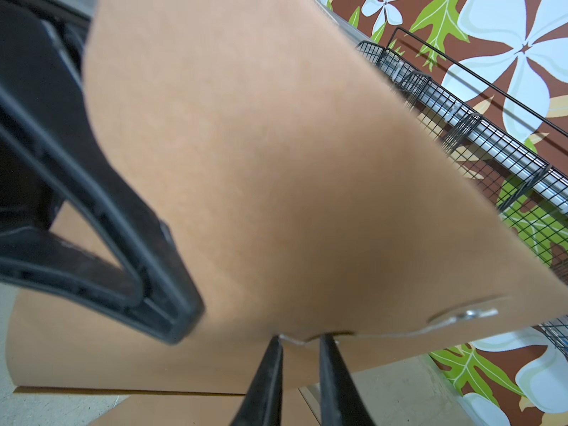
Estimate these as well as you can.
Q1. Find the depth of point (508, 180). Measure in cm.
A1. 37.4 cm

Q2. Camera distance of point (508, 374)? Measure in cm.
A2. 42.4 cm

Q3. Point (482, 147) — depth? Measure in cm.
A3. 37.4 cm

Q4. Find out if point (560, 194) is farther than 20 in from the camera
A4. no

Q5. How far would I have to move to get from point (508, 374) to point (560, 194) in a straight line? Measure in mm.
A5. 330 mm

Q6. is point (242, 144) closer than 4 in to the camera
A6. yes

